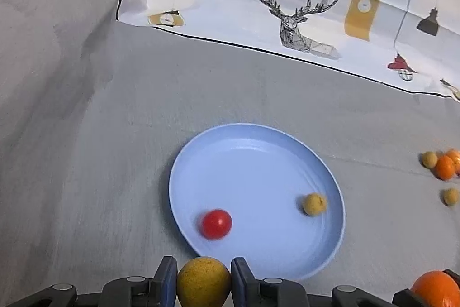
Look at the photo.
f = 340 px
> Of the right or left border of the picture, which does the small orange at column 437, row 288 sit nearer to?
Right.
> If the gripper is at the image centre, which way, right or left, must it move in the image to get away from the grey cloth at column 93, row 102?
Right.
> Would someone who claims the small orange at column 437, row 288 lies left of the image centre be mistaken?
Yes.
